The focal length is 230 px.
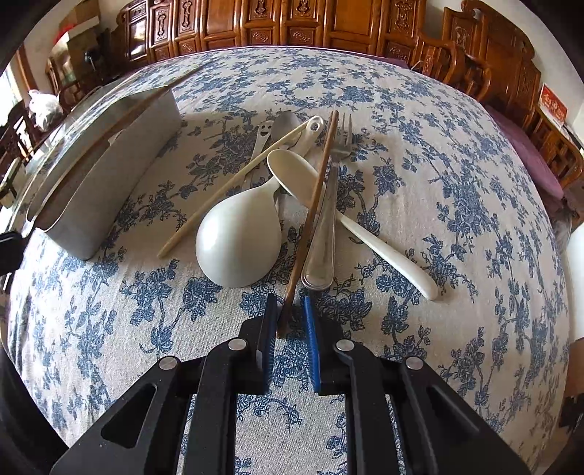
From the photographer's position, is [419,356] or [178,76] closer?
[419,356]

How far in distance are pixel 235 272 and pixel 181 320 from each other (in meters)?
0.05

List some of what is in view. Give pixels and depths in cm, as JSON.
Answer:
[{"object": "metal spoon", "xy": [287, 121], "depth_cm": 19.9}, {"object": "white rice paddle", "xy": [237, 241], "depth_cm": 12.3}]

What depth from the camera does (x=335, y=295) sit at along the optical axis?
0.13 meters

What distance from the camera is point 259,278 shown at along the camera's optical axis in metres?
0.13

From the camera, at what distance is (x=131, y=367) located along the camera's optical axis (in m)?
0.11

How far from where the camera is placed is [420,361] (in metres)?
0.07

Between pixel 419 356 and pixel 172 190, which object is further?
pixel 172 190

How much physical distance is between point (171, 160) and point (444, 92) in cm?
53.9

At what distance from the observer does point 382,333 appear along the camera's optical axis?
119 mm

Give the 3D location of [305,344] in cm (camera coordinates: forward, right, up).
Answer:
(11.8, 0.8, -5.5)

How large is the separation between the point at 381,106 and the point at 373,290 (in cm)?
25.2

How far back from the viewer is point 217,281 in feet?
0.43

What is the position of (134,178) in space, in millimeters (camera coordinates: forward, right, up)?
(173, -151, 66)

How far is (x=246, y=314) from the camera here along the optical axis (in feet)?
0.41

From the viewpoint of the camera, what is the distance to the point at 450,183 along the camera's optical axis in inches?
7.04

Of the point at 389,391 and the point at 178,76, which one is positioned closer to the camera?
the point at 389,391

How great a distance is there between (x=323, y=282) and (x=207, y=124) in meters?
0.22
